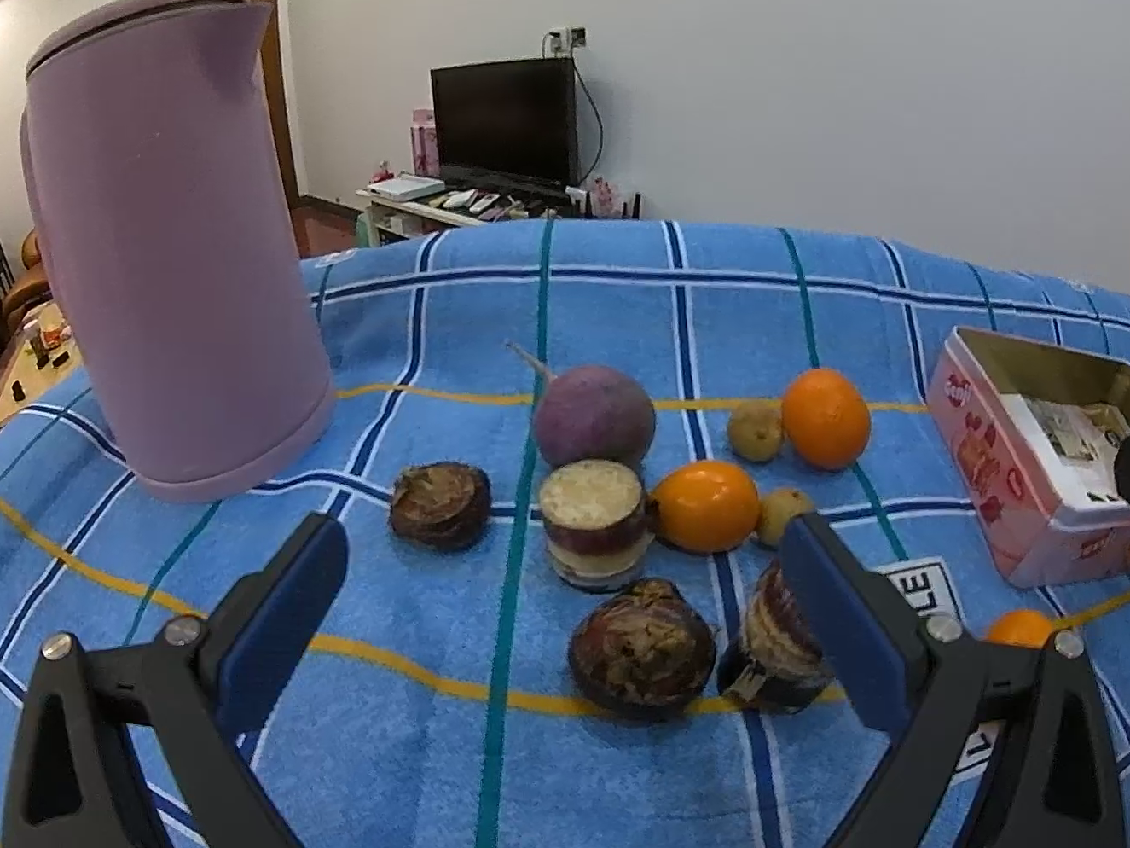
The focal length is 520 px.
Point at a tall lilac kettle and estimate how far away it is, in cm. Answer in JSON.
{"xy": [168, 290], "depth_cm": 17.0}
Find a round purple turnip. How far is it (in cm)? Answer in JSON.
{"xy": [594, 416], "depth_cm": 19.7}
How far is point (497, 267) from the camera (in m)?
0.311
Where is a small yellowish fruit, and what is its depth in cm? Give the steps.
Location: (756, 431)
Edge pixels: (751, 401), (759, 464)
Size in the image = √((759 − 751)² + (464 − 401)²) = 64 px
True size ≈ 2.9 cm
Depth = focal length × true size / size in the image = 520 × 2.9 / 64 = 23.6 cm
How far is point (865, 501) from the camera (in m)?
0.203
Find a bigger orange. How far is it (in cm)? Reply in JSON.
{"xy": [826, 418], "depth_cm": 20.7}
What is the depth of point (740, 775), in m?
0.112
